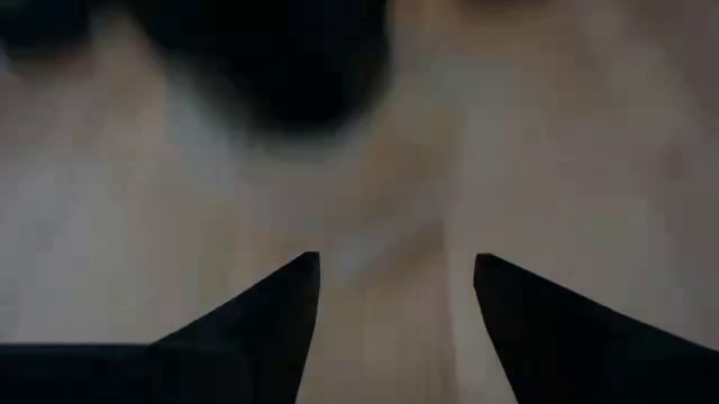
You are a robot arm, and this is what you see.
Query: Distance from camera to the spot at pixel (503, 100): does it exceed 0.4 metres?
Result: No
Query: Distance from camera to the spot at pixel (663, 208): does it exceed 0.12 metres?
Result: Yes
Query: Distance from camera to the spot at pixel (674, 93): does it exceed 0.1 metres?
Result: Yes
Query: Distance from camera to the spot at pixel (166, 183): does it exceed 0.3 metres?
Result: No
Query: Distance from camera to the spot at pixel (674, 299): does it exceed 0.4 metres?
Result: No
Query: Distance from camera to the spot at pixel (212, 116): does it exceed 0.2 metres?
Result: Yes
